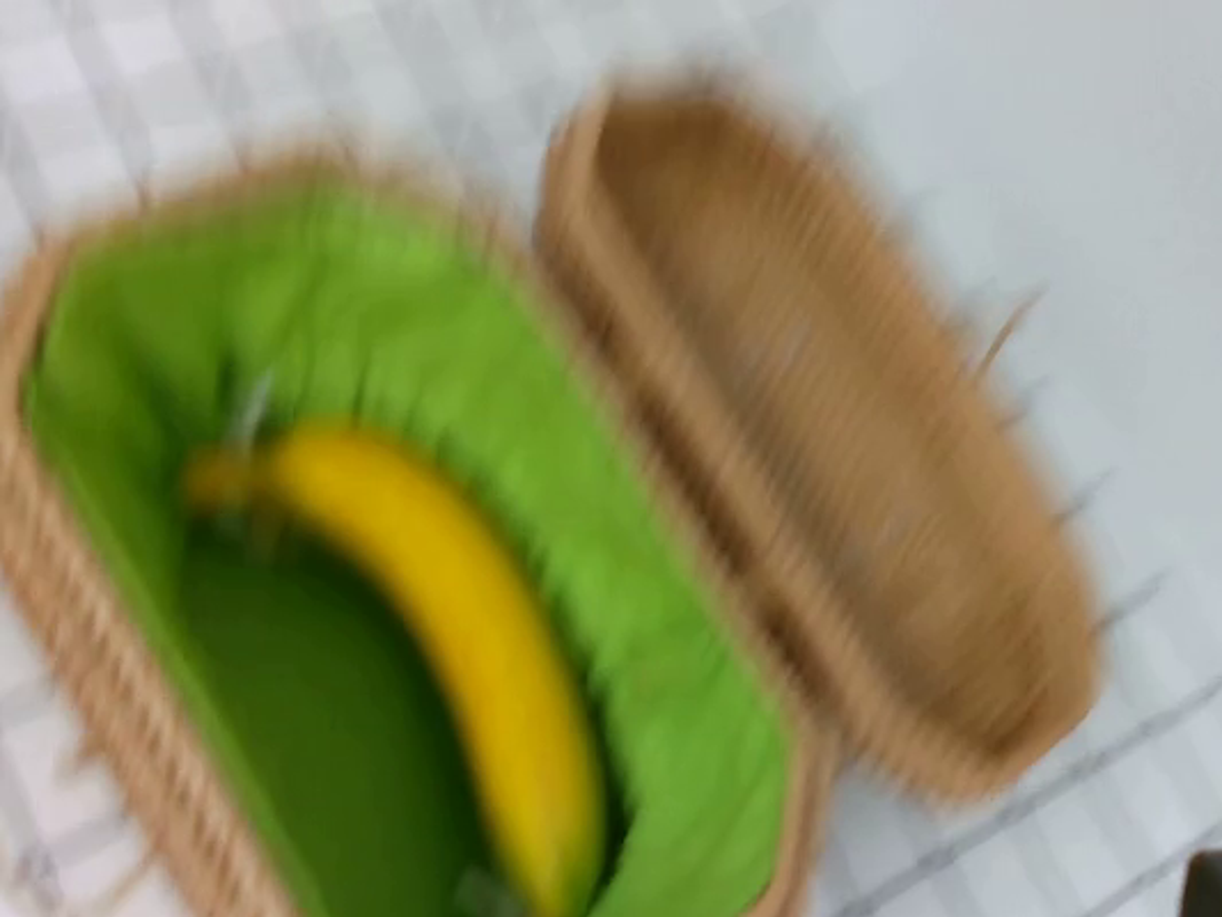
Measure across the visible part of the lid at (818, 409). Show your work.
True span ~ 28.1 cm
Endpoints: (627, 86), (1029, 764)
Span in the image = sqrt((1029 - 627)**2 + (764 - 86)**2) = 788 px
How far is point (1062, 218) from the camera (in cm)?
63.7
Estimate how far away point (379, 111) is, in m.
0.59
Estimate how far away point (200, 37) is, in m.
0.57
